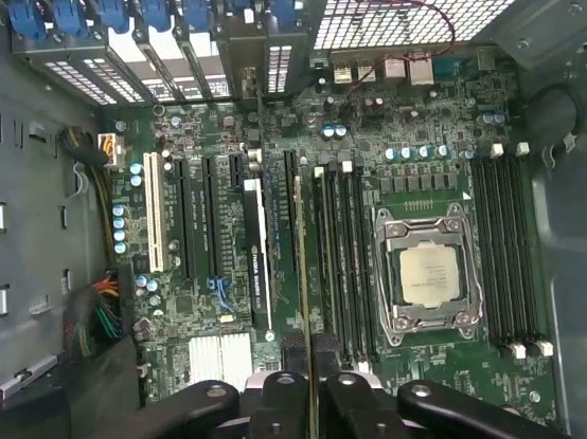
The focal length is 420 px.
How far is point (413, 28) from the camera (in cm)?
26.4
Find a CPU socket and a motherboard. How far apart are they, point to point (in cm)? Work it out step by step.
CPU socket: pixel (427, 290), depth ≈ 30.9 cm
Motherboard: pixel (361, 221), depth ≈ 31.5 cm
Gap across the image ≈ 6.9 cm
Depth gap = 31.5 − 30.9 = 0.6 cm
Distance = √(gap across the image² + depth gap²) = √(6.9² + 0.6²) = 6.9 cm
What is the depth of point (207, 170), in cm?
30.9
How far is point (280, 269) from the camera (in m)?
0.31
